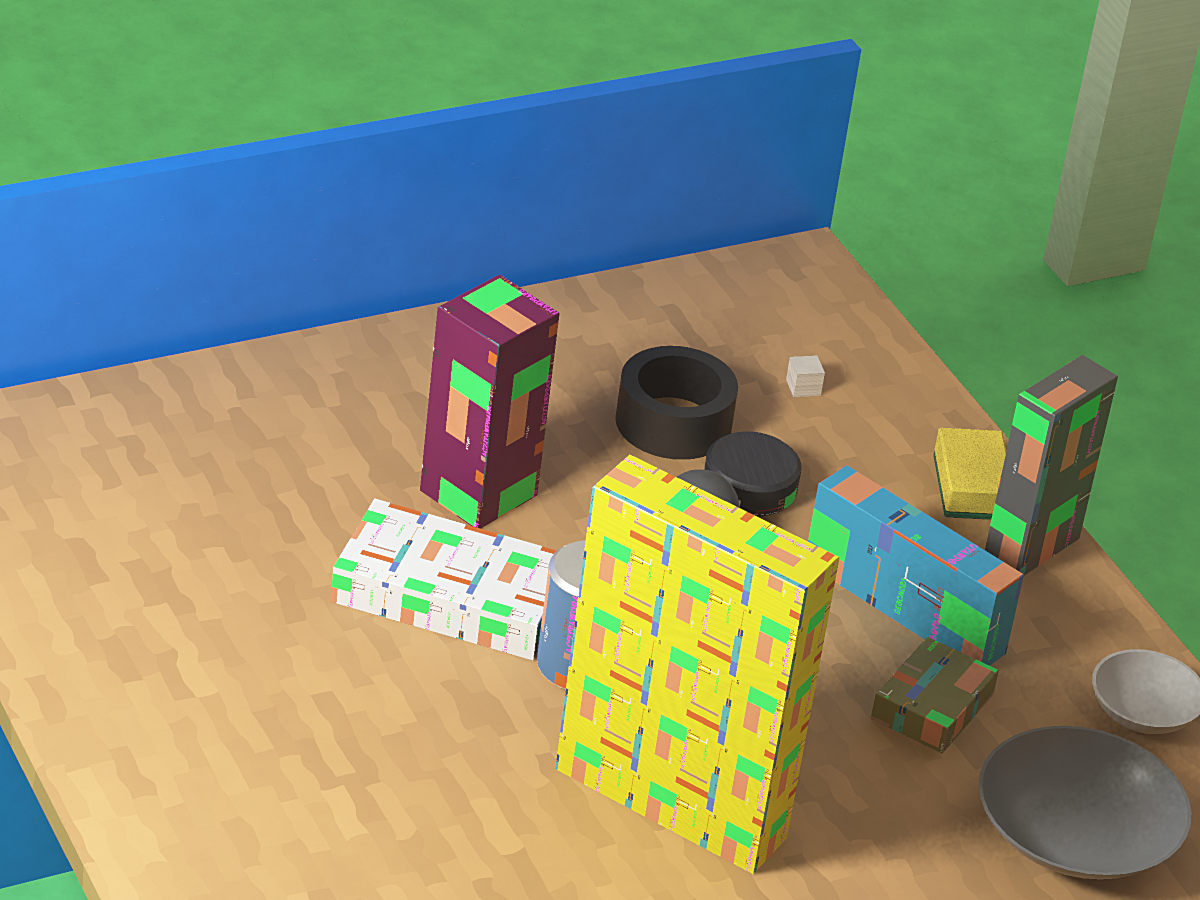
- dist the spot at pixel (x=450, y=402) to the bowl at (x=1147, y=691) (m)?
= 0.64
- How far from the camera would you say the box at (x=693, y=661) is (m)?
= 2.90
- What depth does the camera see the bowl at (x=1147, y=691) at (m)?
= 3.20
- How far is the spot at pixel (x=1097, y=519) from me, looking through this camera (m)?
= 4.43
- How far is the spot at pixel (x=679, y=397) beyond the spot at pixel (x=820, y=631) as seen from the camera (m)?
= 0.59
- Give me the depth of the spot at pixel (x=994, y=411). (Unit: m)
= 4.57
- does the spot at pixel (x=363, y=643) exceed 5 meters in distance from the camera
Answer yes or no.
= No
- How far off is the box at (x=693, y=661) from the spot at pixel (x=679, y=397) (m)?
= 0.59
